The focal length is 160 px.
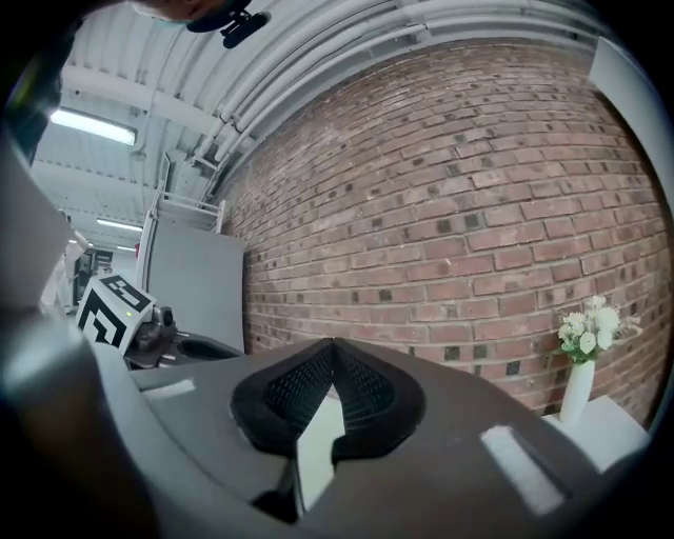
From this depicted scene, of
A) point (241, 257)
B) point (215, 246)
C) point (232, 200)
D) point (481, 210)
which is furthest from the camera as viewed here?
point (232, 200)

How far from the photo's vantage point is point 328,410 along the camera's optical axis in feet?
1.425

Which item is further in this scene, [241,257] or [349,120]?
[241,257]

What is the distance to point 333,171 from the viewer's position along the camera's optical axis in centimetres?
63.5

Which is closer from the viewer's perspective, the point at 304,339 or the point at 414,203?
the point at 414,203

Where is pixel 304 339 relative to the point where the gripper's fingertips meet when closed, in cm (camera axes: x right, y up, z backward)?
(-13.0, -26.1, -51.2)

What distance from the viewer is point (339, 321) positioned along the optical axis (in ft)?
1.772

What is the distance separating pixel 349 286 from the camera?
0.535 meters

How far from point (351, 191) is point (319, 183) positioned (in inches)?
7.24

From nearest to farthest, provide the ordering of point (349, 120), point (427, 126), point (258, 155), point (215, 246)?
point (427, 126)
point (349, 120)
point (215, 246)
point (258, 155)

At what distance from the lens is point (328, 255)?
0.598 meters

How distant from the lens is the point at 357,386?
75mm

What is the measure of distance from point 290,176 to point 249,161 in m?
0.875

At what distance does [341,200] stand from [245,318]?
90.0 centimetres

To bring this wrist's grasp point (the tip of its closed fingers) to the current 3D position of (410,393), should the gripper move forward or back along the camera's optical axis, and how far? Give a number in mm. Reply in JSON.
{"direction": "back", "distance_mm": 59}

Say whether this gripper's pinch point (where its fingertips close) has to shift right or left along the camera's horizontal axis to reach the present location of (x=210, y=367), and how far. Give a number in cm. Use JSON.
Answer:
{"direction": "left", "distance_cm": 4.9}

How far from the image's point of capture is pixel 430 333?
0.381 meters

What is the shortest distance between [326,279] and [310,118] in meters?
1.035

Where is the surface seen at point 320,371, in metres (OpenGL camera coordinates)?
(-0.011, -0.071, -0.094)

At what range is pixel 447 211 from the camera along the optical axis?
38.8cm

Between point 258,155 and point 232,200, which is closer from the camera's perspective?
point 258,155

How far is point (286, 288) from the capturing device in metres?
0.706

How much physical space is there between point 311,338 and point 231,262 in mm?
605

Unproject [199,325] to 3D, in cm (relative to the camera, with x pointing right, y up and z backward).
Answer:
(-66.4, -29.7, -59.4)

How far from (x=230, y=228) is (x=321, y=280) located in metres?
1.135

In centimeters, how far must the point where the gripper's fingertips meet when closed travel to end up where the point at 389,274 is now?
39.4

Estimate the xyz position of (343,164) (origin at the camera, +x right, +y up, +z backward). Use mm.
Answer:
(25, 420, -608)
